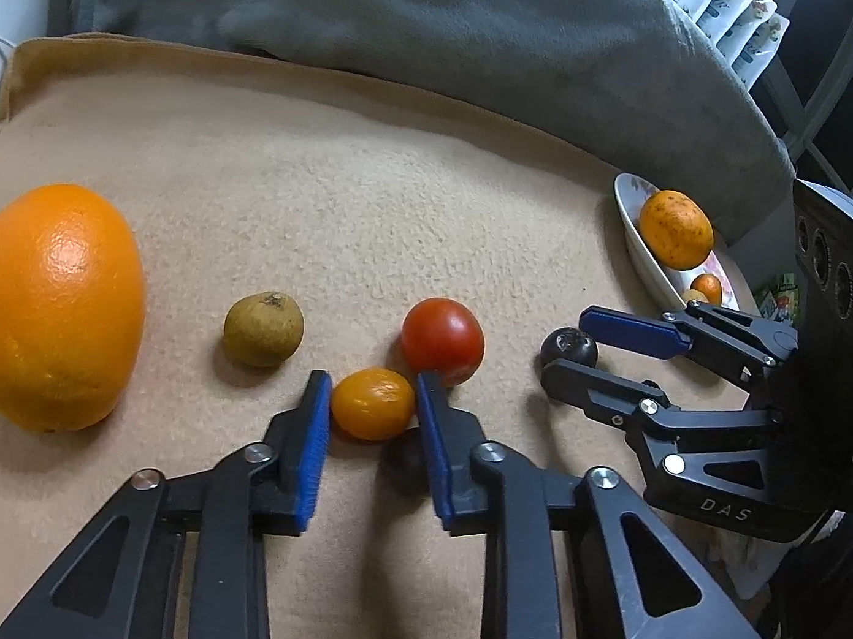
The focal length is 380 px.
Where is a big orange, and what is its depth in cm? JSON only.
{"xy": [52, 306], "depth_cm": 6.3}
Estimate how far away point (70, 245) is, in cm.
7.2
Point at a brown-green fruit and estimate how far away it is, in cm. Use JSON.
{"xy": [264, 329], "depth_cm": 11.0}
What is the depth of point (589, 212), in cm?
24.9
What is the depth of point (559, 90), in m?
0.22
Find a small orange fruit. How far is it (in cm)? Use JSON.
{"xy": [371, 402], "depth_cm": 10.9}
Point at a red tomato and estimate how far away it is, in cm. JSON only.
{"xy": [443, 341], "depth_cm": 12.3}
